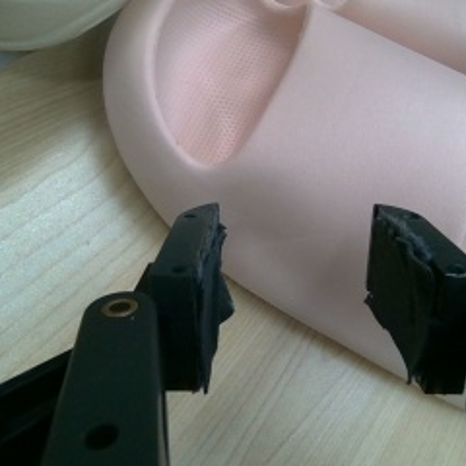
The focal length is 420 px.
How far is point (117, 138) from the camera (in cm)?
15.4
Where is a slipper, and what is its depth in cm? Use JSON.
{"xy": [286, 119], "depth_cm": 13.2}
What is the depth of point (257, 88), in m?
0.159
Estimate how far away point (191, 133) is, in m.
0.152
